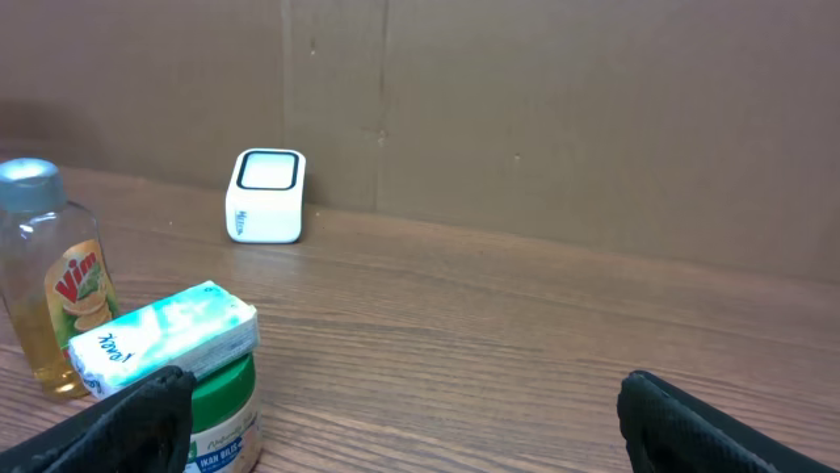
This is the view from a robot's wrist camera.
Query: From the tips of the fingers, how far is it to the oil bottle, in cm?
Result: 29.1 centimeters
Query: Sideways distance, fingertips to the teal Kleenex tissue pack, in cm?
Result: left: 11.5 centimeters
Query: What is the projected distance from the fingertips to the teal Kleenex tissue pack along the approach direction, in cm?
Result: 10.2 centimeters
